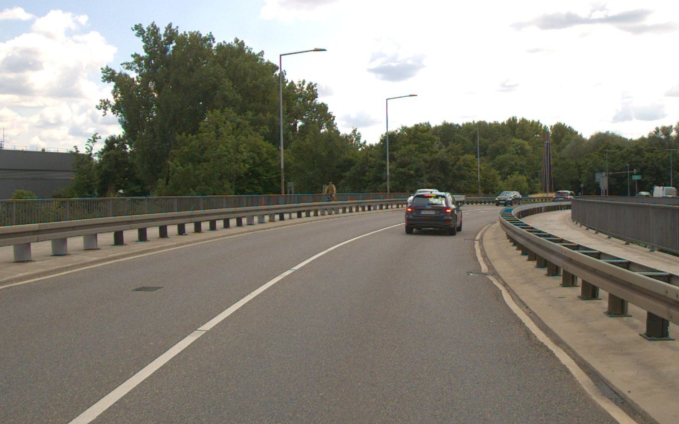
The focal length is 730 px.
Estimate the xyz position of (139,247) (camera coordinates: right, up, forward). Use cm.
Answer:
(-461, -78, 1716)

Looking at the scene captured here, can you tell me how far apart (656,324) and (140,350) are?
495cm

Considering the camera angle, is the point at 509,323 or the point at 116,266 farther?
the point at 116,266

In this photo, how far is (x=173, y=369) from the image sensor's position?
6.15 meters

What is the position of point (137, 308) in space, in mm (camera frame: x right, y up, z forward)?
(-2493, -1142, 9212)

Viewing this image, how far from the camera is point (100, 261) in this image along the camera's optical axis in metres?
14.3

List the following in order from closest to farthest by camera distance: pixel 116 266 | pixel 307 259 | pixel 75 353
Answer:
pixel 75 353 < pixel 116 266 < pixel 307 259

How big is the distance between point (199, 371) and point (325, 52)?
35354 mm

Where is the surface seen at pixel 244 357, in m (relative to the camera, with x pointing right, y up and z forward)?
(-0.85, -1.24, 6.65)

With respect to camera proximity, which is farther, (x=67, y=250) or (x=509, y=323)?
(x=67, y=250)

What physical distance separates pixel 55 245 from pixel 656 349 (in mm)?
11508

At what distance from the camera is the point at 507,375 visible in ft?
20.5

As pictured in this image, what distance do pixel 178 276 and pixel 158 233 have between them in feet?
32.8

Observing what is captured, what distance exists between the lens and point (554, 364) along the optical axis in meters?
6.46

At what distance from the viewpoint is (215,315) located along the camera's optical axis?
28.6 feet

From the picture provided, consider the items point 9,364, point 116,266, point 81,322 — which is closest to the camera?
point 9,364

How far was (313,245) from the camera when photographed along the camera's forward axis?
1953 centimetres

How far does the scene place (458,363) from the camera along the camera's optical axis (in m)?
6.56

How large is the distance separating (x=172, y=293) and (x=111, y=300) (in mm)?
1001

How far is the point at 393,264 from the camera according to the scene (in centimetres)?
1501

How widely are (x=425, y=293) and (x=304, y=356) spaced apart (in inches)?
178

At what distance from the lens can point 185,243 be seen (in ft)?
62.1

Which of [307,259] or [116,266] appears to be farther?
[307,259]
